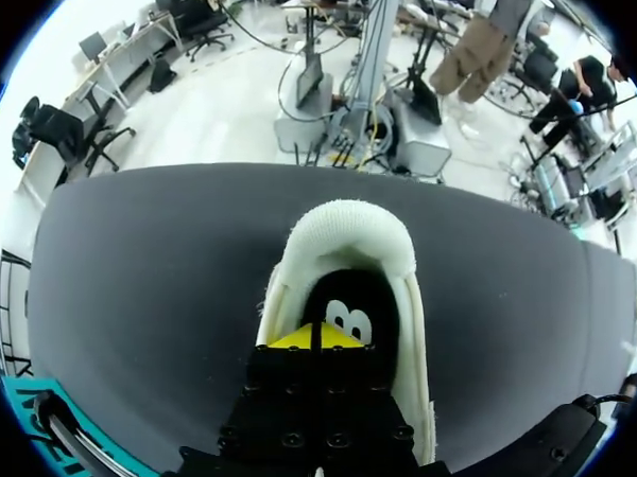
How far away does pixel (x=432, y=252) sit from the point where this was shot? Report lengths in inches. 7.3
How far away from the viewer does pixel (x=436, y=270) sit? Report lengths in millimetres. 180
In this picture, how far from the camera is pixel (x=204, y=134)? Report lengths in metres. 1.246
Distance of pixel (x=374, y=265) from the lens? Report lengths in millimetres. 100
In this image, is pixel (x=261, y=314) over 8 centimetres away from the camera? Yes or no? yes
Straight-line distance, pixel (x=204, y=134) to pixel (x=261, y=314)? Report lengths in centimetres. 150.3
